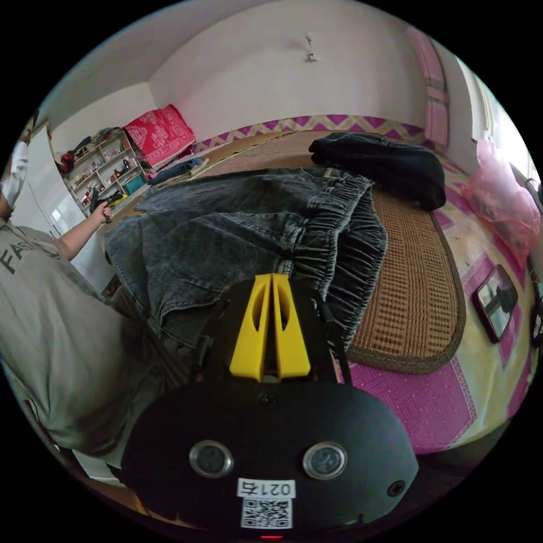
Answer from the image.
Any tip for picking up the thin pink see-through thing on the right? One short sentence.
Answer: Pinch a fold of the plastic bag gently, since it's flimsy and could tear or slip.
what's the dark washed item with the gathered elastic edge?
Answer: a pair of denim pants
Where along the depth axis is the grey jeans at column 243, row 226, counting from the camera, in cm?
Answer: 27.3 cm
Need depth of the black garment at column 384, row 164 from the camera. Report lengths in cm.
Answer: 27.4 cm
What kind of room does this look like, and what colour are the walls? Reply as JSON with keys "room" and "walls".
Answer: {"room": "bedroom", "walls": "white"}
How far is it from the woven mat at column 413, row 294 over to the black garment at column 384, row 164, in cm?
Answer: 32.5 cm
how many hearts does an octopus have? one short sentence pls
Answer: An octopus has three hearts.
